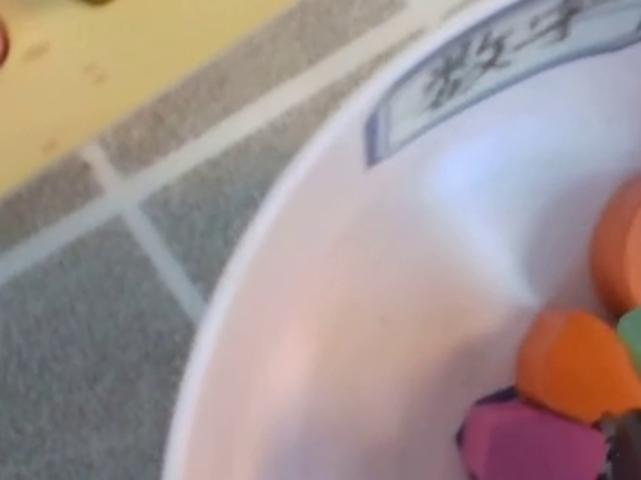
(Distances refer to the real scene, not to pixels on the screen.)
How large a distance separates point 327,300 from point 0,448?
1.76 inches

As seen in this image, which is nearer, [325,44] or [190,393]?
[190,393]

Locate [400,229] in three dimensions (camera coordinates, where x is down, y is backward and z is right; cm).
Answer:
(-0.1, -14.3, 1.0)

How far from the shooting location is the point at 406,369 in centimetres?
14.4

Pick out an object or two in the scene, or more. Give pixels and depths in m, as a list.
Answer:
- pink bowl [278,362]: 0.137 m

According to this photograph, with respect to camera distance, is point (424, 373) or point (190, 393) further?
point (424, 373)

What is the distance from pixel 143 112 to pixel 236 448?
0.045 metres

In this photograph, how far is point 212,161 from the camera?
145 mm

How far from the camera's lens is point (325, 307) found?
0.140 m

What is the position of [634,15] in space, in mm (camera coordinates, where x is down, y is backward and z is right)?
(-24, -117, 33)

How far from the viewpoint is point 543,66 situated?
12.4cm

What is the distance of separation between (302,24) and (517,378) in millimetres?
54

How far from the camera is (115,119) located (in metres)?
0.143

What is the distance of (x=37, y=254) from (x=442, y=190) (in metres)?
0.052

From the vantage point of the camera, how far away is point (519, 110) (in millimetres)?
136

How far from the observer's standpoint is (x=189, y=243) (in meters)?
0.145

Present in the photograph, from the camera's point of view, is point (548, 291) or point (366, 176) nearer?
point (366, 176)

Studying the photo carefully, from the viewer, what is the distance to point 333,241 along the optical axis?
5.28 inches
